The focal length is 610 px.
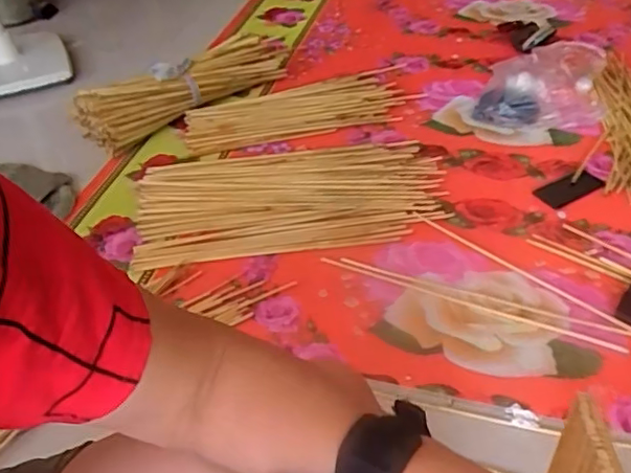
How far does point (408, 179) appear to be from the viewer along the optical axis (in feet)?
4.43

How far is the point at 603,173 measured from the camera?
1.41m

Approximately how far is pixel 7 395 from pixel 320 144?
4.170 feet

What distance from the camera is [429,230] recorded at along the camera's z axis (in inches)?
49.79

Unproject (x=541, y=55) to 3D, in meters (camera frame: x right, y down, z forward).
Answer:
(0.592, -0.473, 1.605)

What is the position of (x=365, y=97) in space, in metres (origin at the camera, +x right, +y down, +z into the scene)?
(0.132, -0.365, 1.611)

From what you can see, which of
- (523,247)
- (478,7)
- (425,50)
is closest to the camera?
(523,247)

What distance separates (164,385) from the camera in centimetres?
34.4

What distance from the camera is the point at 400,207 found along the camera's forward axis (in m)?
1.30

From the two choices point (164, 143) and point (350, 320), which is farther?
point (164, 143)

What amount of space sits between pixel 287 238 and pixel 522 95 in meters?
0.75

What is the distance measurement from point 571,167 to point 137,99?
1.04 m

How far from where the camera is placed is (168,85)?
1.50 meters

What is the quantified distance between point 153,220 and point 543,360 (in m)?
0.80

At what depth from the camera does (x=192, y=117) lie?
1495 mm

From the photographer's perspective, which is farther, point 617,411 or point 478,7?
point 478,7

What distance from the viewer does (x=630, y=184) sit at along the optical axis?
136.8cm

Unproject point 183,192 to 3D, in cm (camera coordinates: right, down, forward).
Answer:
(-28.0, -9.4, 129.9)

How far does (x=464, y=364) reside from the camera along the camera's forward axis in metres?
1.01

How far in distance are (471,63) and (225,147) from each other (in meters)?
0.82

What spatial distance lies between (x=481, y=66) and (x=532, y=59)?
212 millimetres

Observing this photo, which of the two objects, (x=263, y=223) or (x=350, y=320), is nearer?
(x=350, y=320)

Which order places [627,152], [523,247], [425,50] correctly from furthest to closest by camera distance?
1. [425,50]
2. [627,152]
3. [523,247]
